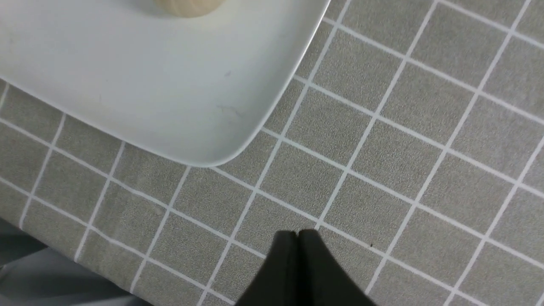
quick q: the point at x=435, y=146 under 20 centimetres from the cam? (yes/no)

No

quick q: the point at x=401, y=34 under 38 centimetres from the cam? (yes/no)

Yes

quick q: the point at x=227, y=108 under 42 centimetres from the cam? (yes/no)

Yes

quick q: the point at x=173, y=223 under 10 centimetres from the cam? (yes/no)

No

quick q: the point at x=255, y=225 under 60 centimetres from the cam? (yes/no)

Yes

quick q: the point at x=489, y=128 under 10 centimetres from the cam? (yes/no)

No

